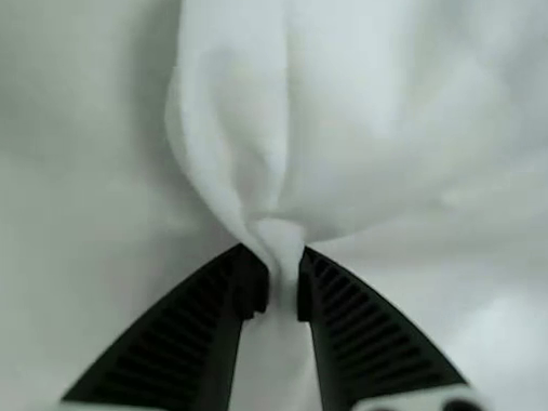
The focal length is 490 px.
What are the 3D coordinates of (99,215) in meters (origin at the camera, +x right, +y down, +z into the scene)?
(-0.048, 0.003, 0.140)

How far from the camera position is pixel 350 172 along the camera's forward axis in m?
0.138

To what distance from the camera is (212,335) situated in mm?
109

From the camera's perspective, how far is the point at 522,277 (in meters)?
0.156

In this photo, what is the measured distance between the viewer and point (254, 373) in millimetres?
179

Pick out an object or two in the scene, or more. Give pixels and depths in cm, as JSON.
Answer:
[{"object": "white shirt", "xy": [313, 113], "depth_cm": 13.1}]

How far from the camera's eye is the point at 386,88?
0.423ft

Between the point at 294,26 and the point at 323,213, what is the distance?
54 mm

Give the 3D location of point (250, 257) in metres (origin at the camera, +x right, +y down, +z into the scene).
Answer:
(-0.007, 0.015, 0.139)

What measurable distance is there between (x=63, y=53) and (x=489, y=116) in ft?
0.365

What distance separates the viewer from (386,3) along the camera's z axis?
0.116m

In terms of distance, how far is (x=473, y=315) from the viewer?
6.36 inches

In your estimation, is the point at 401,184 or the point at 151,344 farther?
the point at 401,184

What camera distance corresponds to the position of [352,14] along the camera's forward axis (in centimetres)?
12.0

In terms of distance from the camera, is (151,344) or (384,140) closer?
(151,344)

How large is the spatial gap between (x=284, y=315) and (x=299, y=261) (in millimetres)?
26

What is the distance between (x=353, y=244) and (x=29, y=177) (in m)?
0.094
